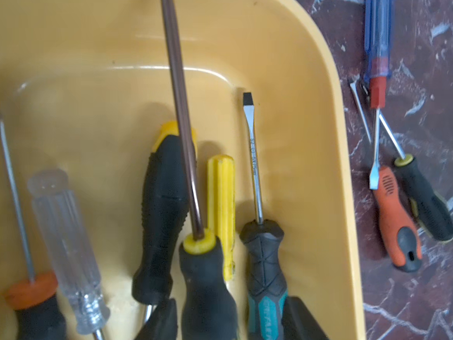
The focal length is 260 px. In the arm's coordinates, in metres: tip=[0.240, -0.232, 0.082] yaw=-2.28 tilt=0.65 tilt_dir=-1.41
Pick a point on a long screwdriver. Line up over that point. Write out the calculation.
Long screwdriver: at (200, 247)
Going straight down, the gripper lands at: (223, 302)
Error right in the image ~ -0.008 m
Error up in the image ~ 0.018 m
Image right, in the arm's axes = (cos(yaw), sin(yaw)) = (cos(-2.28), sin(-2.28)) = (-0.651, -0.759)
Image up, in the arm's axes = (-sin(yaw), cos(yaw)) = (0.759, -0.651)
Move = error right * image right + error up * image up = -0.008 * (-0.651, -0.759) + 0.018 * (0.759, -0.651) = (0.019, -0.006) m
Target = tip + move = (0.240, -0.232) + (0.019, -0.006) = (0.259, -0.238) m
Distance to move = sqrt(0.019**2 + (-0.006)**2) = 0.01992 m
Lined up before moving (within 0.02 m)? 0.01992 < 0.02, so yes
